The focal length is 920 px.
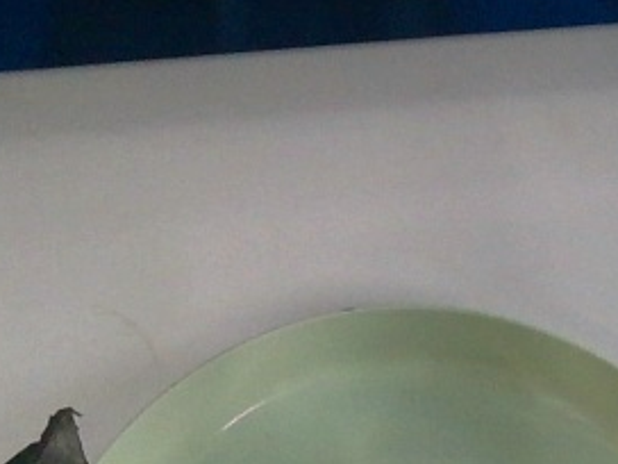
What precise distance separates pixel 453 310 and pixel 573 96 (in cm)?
11.9

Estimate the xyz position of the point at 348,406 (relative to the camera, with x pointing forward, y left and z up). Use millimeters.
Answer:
(248, -11, -47)

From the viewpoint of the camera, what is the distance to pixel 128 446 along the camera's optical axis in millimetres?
230

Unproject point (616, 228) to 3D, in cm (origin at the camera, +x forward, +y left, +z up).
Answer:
(29.4, -10.0, 0.1)

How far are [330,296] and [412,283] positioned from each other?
2.5cm

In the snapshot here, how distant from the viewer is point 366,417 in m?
0.246

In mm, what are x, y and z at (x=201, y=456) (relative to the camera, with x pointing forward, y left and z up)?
(239, 27, -58)

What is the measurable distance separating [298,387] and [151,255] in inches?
2.62

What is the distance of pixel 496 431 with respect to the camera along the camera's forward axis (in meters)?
0.244

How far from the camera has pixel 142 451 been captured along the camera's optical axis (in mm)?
232

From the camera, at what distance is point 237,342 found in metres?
0.265

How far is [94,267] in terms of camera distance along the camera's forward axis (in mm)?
281

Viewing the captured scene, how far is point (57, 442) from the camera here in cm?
9.6

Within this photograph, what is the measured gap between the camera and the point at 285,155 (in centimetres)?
30.9

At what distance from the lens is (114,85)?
329 millimetres

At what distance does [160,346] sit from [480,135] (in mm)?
131

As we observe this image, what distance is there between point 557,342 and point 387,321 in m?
0.047

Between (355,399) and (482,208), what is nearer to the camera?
(355,399)

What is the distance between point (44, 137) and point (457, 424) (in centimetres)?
16.5
